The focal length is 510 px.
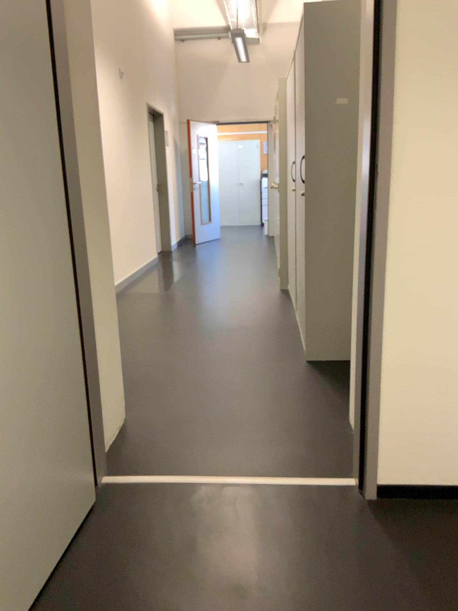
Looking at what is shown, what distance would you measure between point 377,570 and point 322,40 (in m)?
2.38

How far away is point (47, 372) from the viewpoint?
1.36 meters

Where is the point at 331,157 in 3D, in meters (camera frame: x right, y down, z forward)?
(0.55, -0.75, 2.70)

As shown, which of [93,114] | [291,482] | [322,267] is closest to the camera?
[291,482]

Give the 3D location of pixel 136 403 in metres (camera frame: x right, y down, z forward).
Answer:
(-0.44, 0.50, 2.47)

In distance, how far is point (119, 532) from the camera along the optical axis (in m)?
1.56

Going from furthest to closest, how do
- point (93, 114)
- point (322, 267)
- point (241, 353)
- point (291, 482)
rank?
point (241, 353) > point (322, 267) > point (93, 114) > point (291, 482)

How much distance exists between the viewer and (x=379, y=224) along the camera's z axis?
150cm

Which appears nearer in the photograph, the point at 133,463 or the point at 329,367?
the point at 133,463

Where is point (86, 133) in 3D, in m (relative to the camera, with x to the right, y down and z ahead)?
(-0.51, -0.59, 1.84)

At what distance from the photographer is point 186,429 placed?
219 cm

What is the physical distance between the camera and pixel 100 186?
6.52 feet

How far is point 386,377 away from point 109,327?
1113 millimetres

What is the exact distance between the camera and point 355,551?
57.0 inches

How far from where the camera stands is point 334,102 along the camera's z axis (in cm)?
263

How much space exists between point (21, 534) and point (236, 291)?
367 cm

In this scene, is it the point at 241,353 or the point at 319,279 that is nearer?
the point at 319,279

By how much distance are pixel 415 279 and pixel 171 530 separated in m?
1.05

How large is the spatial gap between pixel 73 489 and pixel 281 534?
0.64 m

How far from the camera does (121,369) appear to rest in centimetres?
293

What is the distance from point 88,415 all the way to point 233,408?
865 millimetres

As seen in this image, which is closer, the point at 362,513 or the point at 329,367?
the point at 362,513

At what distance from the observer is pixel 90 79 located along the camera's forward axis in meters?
1.89
